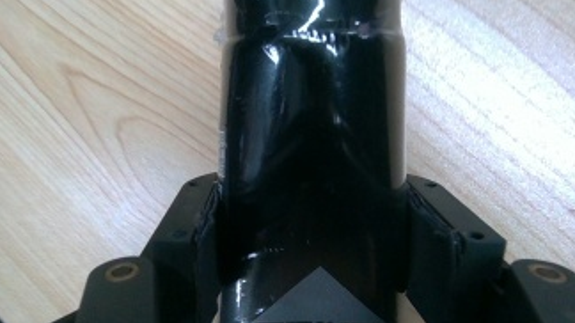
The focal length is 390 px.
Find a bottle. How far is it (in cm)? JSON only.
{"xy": [311, 165], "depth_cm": 7.7}
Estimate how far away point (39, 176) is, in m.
0.148
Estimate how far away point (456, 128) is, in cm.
11.1
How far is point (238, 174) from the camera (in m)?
0.081
